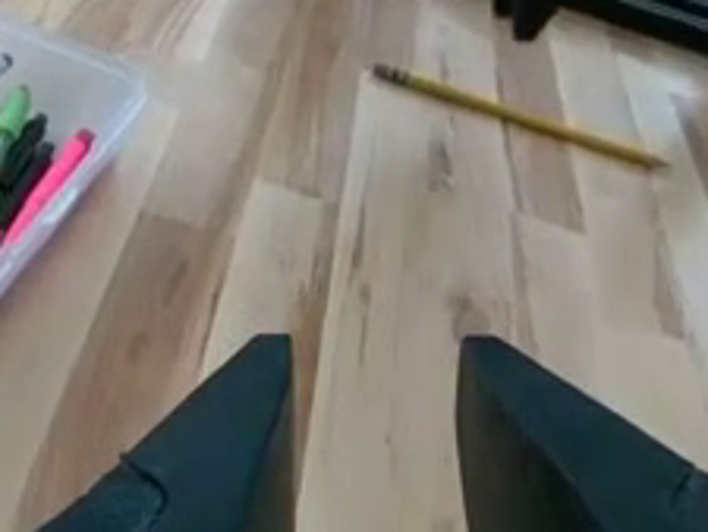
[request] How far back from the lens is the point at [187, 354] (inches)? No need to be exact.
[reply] 15 in
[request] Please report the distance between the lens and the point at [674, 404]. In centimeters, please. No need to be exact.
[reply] 46 cm
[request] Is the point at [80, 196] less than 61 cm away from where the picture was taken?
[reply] Yes
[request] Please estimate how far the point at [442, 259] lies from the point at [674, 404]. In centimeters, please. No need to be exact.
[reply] 12 cm
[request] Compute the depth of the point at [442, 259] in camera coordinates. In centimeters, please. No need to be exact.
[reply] 48 cm
